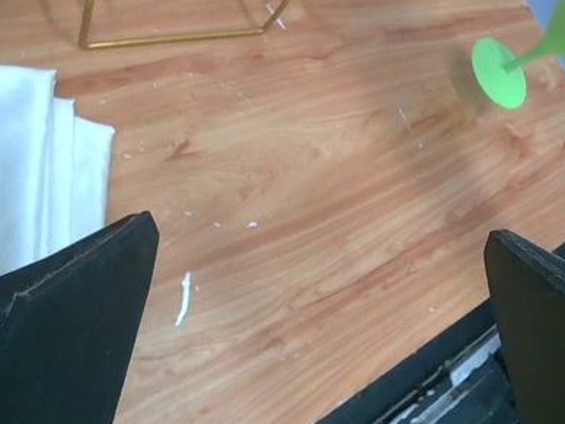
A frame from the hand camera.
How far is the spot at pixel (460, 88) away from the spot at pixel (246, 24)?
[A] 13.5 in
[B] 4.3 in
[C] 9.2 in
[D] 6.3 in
C
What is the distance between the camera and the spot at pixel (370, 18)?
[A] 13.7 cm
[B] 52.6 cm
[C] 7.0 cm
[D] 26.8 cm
B
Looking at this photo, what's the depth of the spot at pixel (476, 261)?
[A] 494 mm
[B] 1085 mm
A
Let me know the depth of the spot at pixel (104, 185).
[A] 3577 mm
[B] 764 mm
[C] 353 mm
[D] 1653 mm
C
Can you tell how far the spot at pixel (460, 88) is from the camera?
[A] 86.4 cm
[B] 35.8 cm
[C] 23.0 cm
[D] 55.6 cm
D
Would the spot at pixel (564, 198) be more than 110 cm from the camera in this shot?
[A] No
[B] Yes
A
